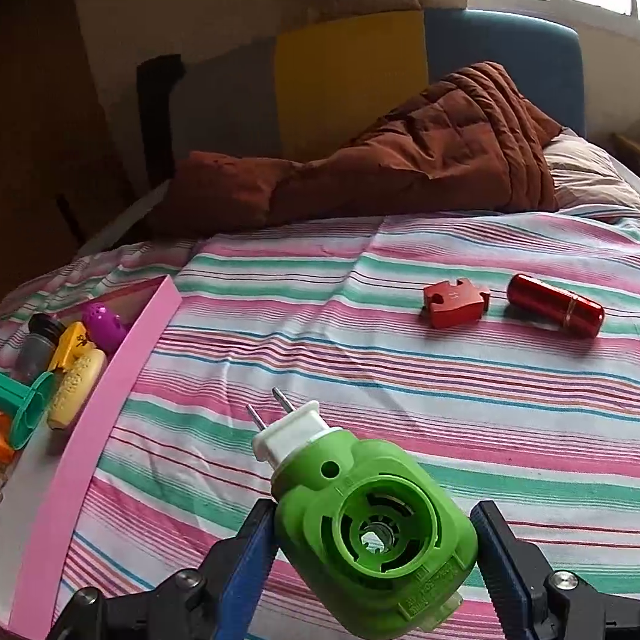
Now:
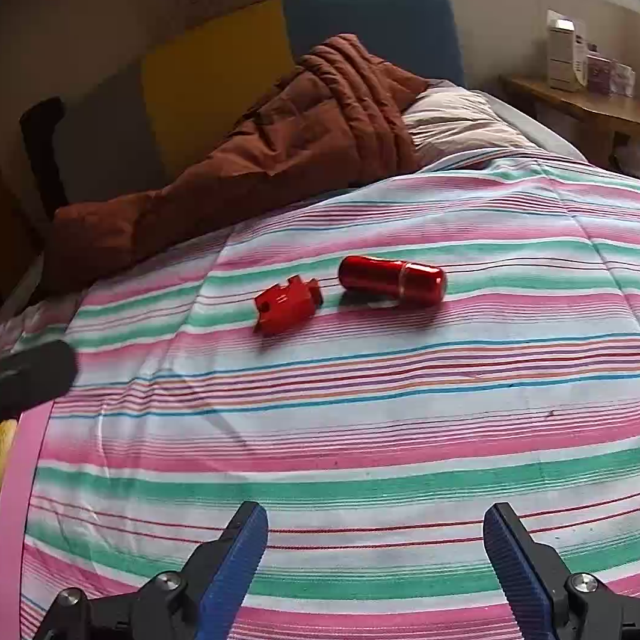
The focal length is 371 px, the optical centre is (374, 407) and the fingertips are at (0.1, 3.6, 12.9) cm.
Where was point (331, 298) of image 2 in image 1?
[495, 308]
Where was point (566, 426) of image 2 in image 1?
out of view
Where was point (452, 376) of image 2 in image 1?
[607, 403]
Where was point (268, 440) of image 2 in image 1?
[438, 424]
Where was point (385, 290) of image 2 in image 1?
[549, 314]
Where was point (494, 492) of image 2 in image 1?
out of view
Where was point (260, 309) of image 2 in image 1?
[431, 300]
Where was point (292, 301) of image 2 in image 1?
[464, 300]
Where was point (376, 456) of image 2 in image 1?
[547, 460]
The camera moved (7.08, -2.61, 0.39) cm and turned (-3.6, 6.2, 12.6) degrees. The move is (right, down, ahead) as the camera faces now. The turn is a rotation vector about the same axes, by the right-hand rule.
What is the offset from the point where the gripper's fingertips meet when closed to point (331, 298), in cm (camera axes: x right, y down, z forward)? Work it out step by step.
In image 1: (495, 308)
Lens distortion: too large to triangulate
Depth by eye ≈ 24.8 cm
Right of the camera ≈ -3.0 cm
Down from the camera ≈ -7.6 cm
Offset = (right, down, depth) − fingertips = (-3.0, -7.6, 24.8) − (0.1, 3.6, 12.9) = (-3.1, -11.2, 11.9) cm
Is that point where the fingertips would close? no
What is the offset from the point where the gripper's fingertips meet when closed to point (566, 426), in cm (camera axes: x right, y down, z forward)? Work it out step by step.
In image 1: out of view, so can't triangulate
Depth by eye ≈ 17.2 cm
Right of the camera ≈ 9.8 cm
Down from the camera ≈ 0.9 cm
Offset = (right, down, depth) − fingertips = (9.8, 0.9, 17.2) − (0.1, 3.6, 12.9) = (9.7, -2.7, 4.3) cm
Is that point where the fingertips would close? no
